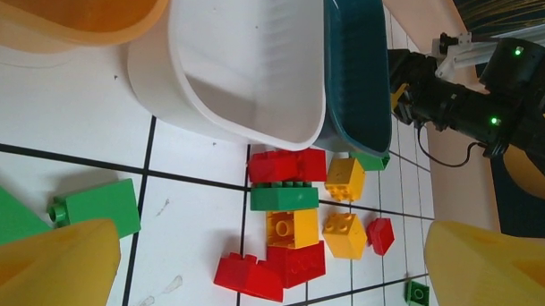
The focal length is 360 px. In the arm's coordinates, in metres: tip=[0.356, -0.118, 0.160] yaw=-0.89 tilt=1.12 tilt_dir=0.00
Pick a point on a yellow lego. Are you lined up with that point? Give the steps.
Yellow lego: at (291, 229)
Spot straight below the gripper: (40, 228)
Offset right in the image ≈ 0.189 m
Offset up in the image ≈ -0.001 m
Image right, in the arm's axes = (cos(yaw), sin(yaw)) = (cos(-0.89), sin(-0.89)) = (0.629, -0.777)
Image up, in the arm's axes = (-sin(yaw), cos(yaw)) = (0.777, 0.629)
Move = offset right × image right + offset up × image up = 0.189 × (0.629, -0.777) + (-0.001) × (0.777, 0.629) = (0.118, -0.147) m
New position = tip + move = (0.356, -0.118) + (0.118, -0.147) = (0.474, -0.265) m
Length of the move = √(0.118² + (-0.147)²) = 0.189 m
Lined up (within 0.02 m)? 0.189 ≥ 0.02, so no
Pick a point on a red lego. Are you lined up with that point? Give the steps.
Red lego: at (239, 274)
Spot straight below the gripper: (40, 228)
Offset right in the image ≈ 0.128 m
Offset up in the image ≈ -0.032 m
Image right, in the arm's axes = (cos(yaw), sin(yaw)) = (cos(-0.89), sin(-0.89)) = (0.629, -0.777)
Image up, in the arm's axes = (-sin(yaw), cos(yaw)) = (0.777, 0.629)
Move = offset right × image right + offset up × image up = 0.128 × (0.629, -0.777) + (-0.032) × (0.777, 0.629) = (0.056, -0.120) m
New position = tip + move = (0.356, -0.118) + (0.056, -0.120) = (0.412, -0.238) m
Length of the move = √(0.056² + (-0.120)²) = 0.132 m
Lined up (within 0.02 m)? 0.132 ≥ 0.02, so no
